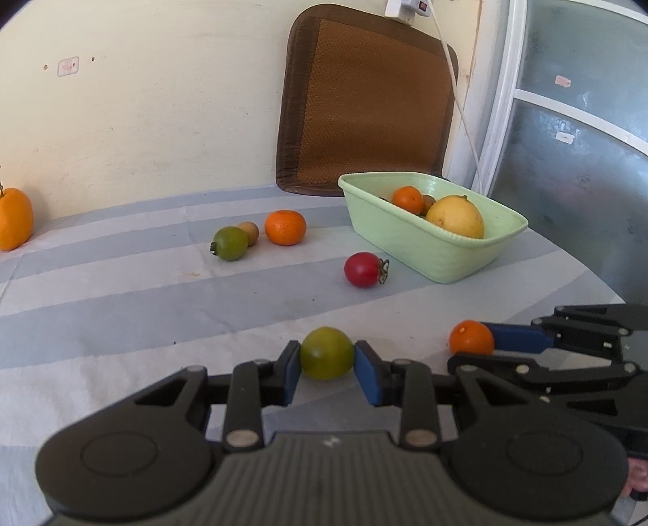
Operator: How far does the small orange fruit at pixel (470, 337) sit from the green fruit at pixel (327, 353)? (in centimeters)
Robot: Approximately 8.9 centimeters
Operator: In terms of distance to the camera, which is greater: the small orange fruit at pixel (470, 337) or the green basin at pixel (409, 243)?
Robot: The green basin
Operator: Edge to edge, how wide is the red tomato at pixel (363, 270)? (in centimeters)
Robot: Approximately 3.4 centimeters
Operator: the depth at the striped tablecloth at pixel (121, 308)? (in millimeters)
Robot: Approximately 179 millimeters
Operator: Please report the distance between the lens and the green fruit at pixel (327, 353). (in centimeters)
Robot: Approximately 14.1 centimeters
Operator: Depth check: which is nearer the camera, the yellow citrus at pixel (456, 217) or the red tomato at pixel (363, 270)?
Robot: The red tomato
